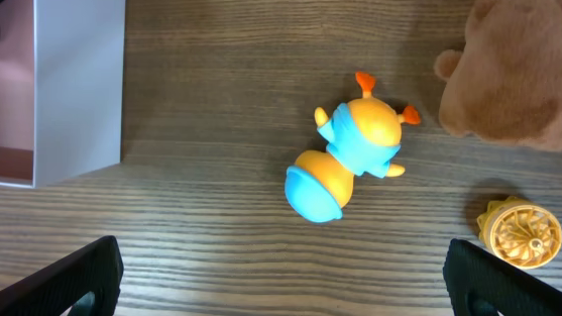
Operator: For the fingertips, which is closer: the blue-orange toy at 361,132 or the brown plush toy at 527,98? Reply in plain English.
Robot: Should be the blue-orange toy.
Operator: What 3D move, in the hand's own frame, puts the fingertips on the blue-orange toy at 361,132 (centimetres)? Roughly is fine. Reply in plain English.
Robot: Measured from the fingertips in the end effector's frame, the blue-orange toy at 361,132 lies 5 cm right, 2 cm down and 13 cm forward.
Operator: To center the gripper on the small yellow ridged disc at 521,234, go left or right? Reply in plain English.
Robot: My answer: right.
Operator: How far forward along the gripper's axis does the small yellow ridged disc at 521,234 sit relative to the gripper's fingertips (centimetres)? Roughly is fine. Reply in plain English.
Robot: About 12 cm.
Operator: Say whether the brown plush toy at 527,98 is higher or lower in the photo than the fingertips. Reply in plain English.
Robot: In the photo, the brown plush toy at 527,98 appears higher than the fingertips.
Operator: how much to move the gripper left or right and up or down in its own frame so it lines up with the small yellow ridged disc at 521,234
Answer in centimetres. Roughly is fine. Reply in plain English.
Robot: The gripper should go 17 cm right and 10 cm down.
